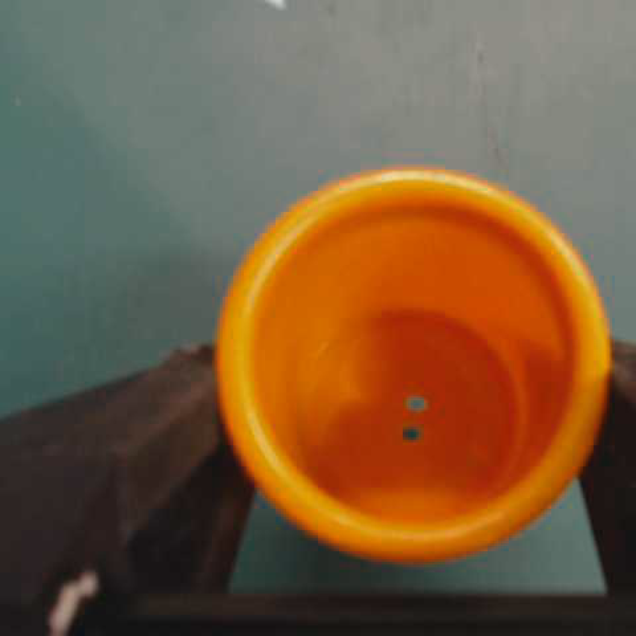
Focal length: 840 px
Width across the cup near (x=414, y=359), please.
about 5.5 cm
Give me the depth of the cup near (x=414, y=359).
about 16.3 cm
